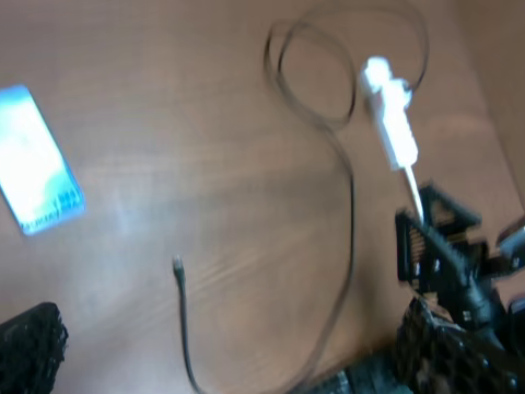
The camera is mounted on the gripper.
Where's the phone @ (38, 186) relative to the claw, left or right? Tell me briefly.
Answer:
left
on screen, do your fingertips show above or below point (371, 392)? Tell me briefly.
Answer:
The fingertips appear above point (371, 392) in the shot.
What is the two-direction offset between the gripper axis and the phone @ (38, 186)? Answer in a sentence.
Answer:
Move 238 mm to the left and 101 mm down.
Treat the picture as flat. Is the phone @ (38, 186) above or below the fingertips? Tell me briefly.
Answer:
The phone @ (38, 186) appears above the fingertips in the picture.
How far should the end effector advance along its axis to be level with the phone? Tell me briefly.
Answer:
The phone: 314 mm.
